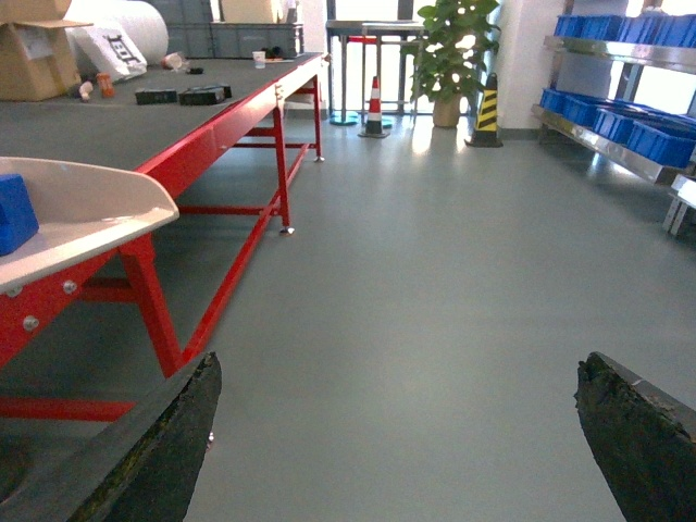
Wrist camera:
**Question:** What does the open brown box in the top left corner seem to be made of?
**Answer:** Cardboard

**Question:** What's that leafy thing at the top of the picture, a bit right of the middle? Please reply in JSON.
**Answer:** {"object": "potted plant"}

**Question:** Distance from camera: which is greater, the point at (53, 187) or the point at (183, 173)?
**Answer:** point at (183, 173)

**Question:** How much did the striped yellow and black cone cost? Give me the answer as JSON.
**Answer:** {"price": null, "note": "can't tell from the photo"}

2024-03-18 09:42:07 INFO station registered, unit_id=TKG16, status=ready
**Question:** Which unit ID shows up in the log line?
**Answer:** The unit ID in the log line is TKG16.

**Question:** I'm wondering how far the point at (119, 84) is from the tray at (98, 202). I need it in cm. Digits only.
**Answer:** 201.7

